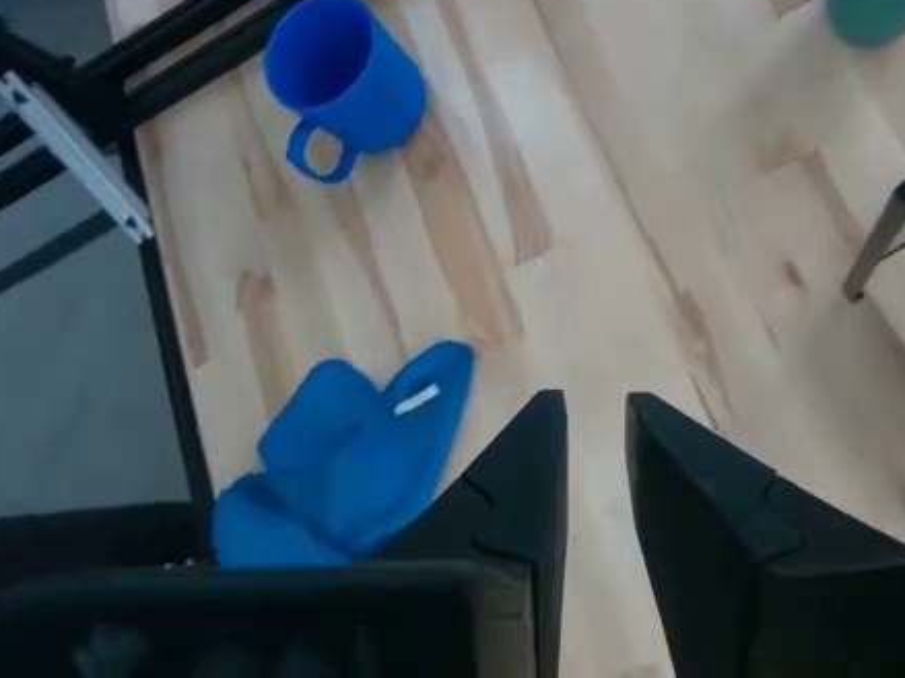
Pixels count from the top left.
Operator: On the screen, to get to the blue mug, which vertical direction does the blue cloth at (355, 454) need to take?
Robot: Up.
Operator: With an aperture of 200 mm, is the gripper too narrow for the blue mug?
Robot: No.
